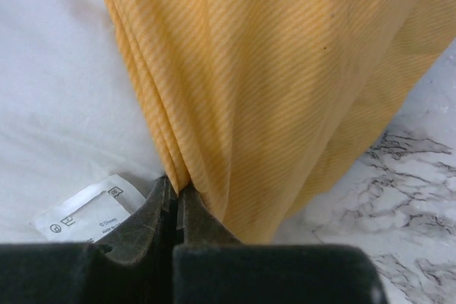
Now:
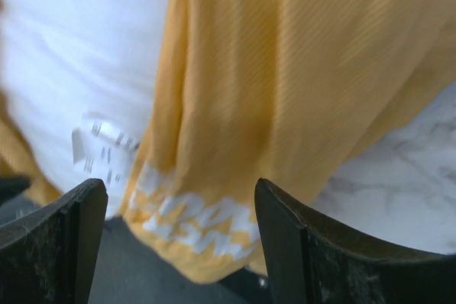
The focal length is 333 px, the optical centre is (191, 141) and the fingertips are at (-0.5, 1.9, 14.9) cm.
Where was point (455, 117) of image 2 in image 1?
[360, 205]
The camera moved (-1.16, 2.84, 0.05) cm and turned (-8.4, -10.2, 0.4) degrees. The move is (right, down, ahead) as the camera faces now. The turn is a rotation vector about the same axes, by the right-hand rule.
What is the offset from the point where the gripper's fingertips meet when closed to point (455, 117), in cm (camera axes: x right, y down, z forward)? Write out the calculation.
Match in image 1: (360, 205)
Lens distortion: small
Corrected for the turn = (360, 205) rotated by (8.4, 10.2, -0.4) degrees = (439, 158)
Shift in y = 158 - 117 = 41 px
Pixels from centre = 158 - 141 = 17 px
Depth = (focal length · move down - pixels from centre · move ahead) / shift = (333 · 2.84 - 17 · 0.05) / 41 = (945.72 - 0.85) / 41 = 944.87 / 41 = 23.0 cm
Right of the camera ≈ 18.6 cm
Down from the camera ≈ -1.7 cm
Offset = (right, down, depth) - fingertips = (18.6, -1.7, 23.0) - (-0.5, 1.9, 14.9) = (19.1, -3.6, 8.1) cm
Would the fingertips close on that exact spot? no
